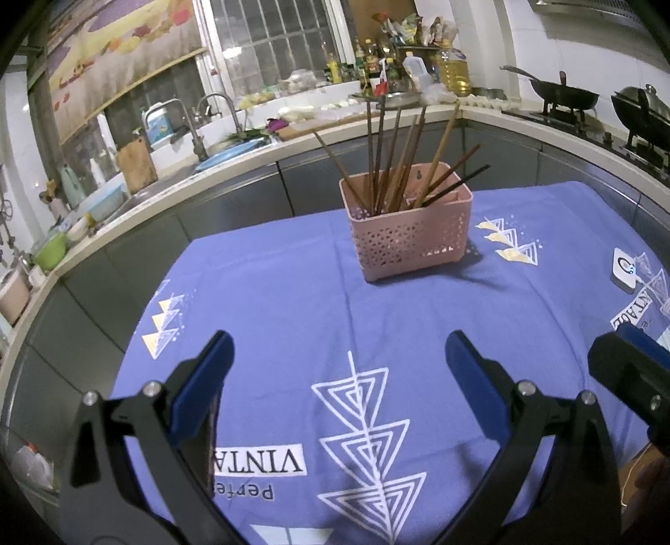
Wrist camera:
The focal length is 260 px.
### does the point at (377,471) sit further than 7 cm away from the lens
yes

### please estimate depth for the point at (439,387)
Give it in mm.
around 229 mm

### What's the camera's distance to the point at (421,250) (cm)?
around 33 cm

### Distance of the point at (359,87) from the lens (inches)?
around 43 in

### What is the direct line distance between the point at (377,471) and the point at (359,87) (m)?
around 1.44 m

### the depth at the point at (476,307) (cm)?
around 29 cm

